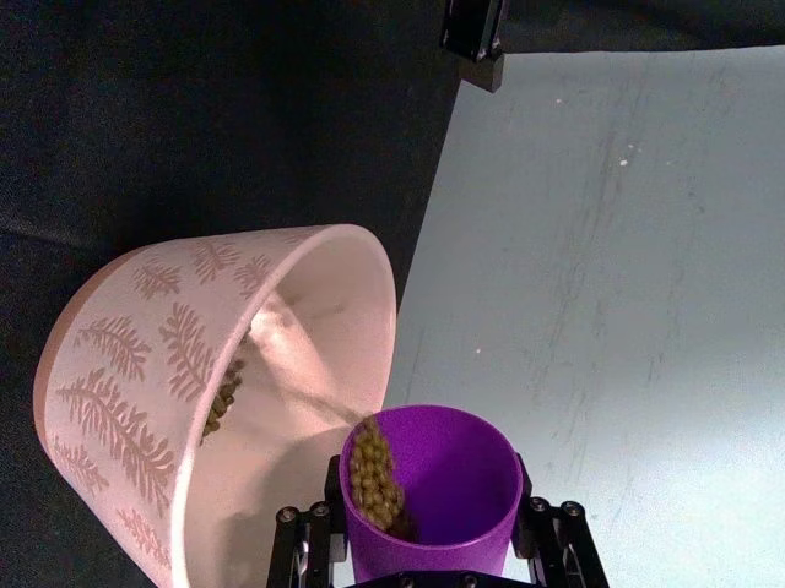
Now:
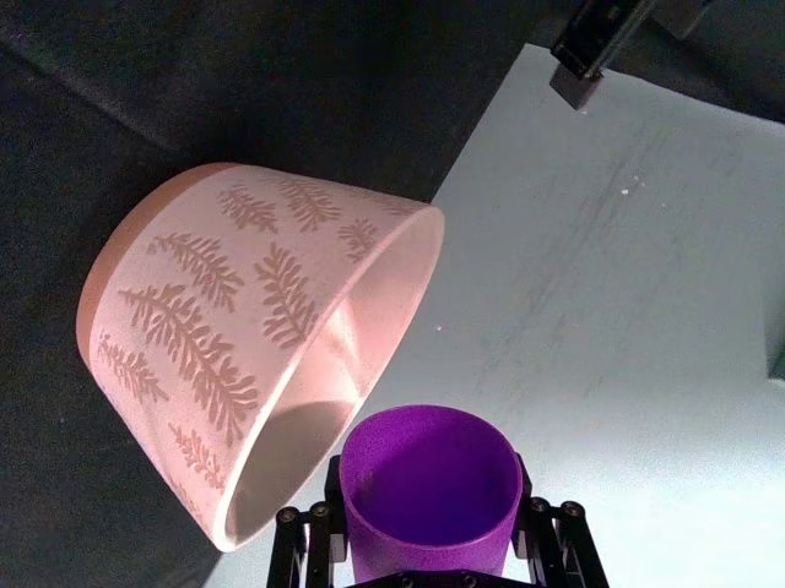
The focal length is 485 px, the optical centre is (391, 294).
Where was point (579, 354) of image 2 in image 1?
[629, 338]
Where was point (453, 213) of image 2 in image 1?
[458, 233]
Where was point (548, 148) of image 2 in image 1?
[534, 145]
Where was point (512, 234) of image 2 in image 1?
[522, 237]
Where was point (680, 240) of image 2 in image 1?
[697, 193]
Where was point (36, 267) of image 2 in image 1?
out of view
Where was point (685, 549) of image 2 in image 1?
out of view
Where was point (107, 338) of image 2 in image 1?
[57, 440]
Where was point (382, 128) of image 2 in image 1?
[327, 171]
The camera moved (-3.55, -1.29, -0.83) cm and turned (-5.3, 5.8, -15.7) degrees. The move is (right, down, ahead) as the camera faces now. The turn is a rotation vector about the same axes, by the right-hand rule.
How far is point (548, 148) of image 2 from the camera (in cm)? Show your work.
Match in image 1: (534, 145)
Lens distortion: small
With the camera's turn undone = (534, 145) rotated by (5.3, -5.8, 15.7) degrees = (527, 138)
Disparity in x = 527 - 548 = -21 px
Pixels from centre = 527 - 391 = 136 px
Depth = (focal length × move right - pixels from centre × move ahead) / disparity = (485 × (-3.55) - 136 × (-0.83)) / (-21) = (-1721.75 - (-112.88)) / (-21) = -1608.87 / (-21) = 76.6 cm
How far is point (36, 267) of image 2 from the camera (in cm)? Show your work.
Match in image 1: out of view, so can't triangulate
Depth by eye ≈ 13.2 cm
